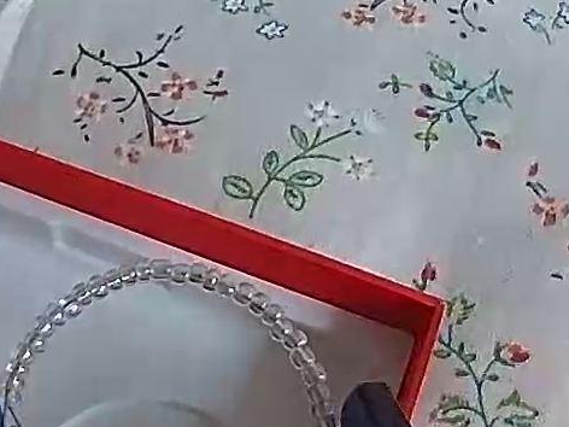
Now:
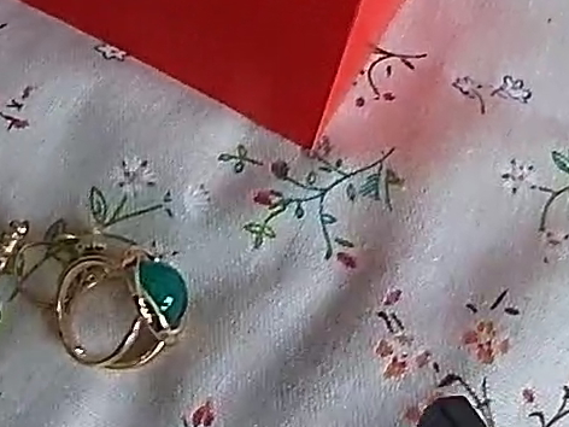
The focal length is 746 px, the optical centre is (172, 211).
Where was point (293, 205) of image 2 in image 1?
out of view
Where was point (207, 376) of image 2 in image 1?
out of view
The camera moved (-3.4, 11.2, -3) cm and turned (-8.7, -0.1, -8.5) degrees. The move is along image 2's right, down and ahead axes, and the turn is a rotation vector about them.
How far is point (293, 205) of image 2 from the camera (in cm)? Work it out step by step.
Same point in image 1: out of view, so can't triangulate
Estimated depth ≈ 17.2 cm
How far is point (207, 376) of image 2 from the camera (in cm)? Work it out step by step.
Same point in image 1: out of view, so can't triangulate
Estimated depth ≈ 15.7 cm
